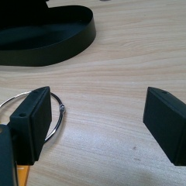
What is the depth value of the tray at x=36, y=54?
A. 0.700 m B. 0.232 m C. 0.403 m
B
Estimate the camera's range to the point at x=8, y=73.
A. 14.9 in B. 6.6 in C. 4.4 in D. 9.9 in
D
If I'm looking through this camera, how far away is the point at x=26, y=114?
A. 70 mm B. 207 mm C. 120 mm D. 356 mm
A
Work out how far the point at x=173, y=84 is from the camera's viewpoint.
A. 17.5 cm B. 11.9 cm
A
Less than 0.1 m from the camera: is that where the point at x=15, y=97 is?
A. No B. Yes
A
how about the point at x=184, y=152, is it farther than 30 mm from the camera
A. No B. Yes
B
